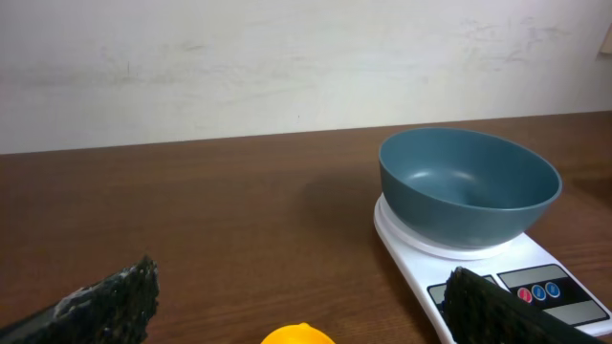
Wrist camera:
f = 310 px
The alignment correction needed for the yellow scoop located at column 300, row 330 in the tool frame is 0.1 in to the left and 5.2 in down.
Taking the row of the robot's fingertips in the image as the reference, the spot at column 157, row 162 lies above it.
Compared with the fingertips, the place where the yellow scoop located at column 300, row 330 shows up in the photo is lower.
